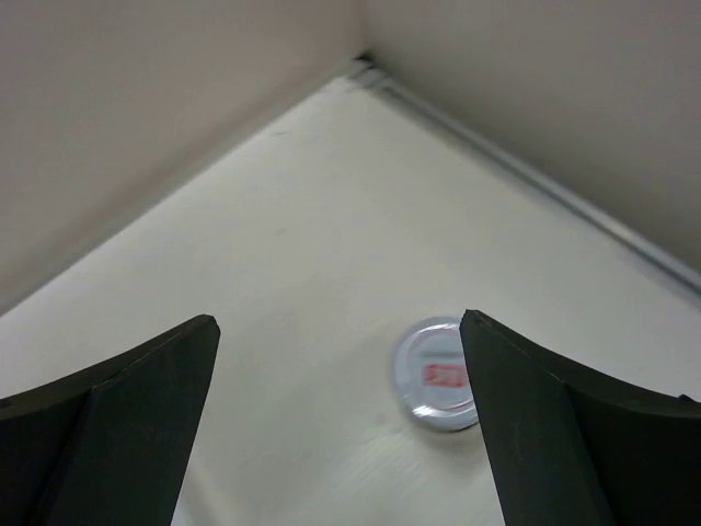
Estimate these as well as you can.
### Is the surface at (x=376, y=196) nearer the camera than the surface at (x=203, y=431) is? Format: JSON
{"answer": false}

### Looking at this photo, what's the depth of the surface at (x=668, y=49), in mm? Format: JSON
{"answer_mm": 288}

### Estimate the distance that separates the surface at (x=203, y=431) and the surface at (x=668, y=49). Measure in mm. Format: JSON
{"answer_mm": 439}

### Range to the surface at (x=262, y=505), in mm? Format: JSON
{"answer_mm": 308}

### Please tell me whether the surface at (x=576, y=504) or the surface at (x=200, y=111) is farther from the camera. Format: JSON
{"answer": "surface at (x=200, y=111)"}

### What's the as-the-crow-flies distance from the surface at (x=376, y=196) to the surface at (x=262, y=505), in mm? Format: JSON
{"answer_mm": 283}

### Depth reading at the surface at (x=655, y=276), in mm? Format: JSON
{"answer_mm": 333}

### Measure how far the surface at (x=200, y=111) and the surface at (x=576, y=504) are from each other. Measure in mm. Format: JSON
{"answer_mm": 502}

